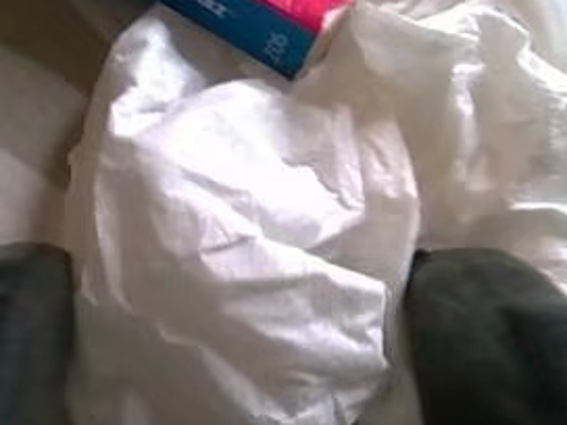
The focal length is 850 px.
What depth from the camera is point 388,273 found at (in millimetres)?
103

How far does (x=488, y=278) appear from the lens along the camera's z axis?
99 millimetres

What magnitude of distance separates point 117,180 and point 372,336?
0.117ft

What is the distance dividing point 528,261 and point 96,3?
2.62 inches

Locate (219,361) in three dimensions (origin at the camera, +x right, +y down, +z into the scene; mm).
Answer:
(-7, 17, 94)

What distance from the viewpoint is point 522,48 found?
0.103 metres

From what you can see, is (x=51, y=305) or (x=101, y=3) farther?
(x=101, y=3)

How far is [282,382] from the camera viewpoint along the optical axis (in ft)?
0.312

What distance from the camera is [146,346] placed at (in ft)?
0.319

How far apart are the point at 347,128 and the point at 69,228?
0.128 ft

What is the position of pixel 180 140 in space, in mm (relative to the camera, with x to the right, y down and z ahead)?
(-13, -9, 102)

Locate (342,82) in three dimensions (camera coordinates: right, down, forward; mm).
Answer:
(7, -17, 110)

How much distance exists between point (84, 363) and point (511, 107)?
2.44 inches

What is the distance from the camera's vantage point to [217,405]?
96 mm

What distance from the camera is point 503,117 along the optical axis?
0.107m

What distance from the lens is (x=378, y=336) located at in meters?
0.099

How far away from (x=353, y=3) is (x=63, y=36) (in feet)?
0.130

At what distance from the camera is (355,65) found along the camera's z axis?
10.8cm
